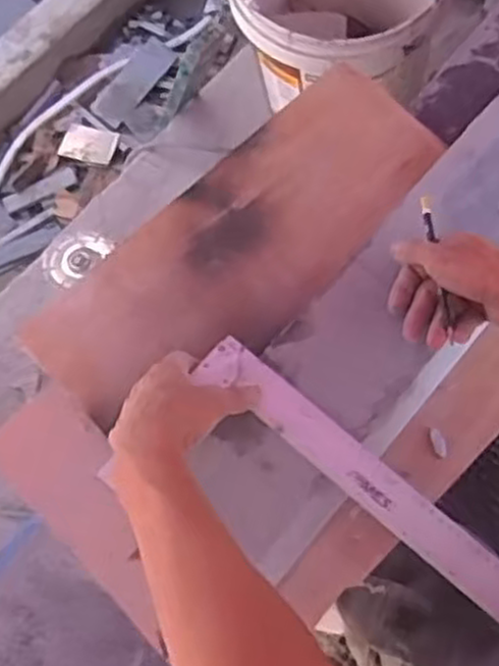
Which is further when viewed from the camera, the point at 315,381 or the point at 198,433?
the point at 315,381

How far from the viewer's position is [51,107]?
235.5 cm

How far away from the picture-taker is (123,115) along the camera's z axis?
235.9 cm

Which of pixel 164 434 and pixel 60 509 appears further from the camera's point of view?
pixel 60 509

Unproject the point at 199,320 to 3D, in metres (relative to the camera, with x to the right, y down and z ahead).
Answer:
(-0.046, -0.012, 0.765)

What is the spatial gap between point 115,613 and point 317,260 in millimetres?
374

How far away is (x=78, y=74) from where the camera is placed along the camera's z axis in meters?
2.402

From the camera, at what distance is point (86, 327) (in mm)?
756

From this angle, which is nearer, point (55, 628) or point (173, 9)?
point (55, 628)

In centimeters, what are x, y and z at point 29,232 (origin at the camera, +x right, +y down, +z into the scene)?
(-61.6, -28.8, 229.3)

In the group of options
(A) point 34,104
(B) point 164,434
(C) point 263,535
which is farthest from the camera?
(A) point 34,104

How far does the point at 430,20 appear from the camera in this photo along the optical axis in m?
1.001

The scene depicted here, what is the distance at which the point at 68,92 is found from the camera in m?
2.379

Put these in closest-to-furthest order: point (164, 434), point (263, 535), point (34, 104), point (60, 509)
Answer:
point (164, 434)
point (263, 535)
point (60, 509)
point (34, 104)

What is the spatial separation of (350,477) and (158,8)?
220.4cm

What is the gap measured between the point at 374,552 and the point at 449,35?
1.129m

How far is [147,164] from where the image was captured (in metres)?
1.356

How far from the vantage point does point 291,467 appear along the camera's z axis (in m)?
0.669

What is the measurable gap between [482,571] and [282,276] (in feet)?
1.095

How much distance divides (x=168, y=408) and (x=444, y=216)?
0.331 metres

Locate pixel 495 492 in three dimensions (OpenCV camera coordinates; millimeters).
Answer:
(609, 392, 1827)

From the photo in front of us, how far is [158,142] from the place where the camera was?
4.481 feet

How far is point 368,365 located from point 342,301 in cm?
6.6
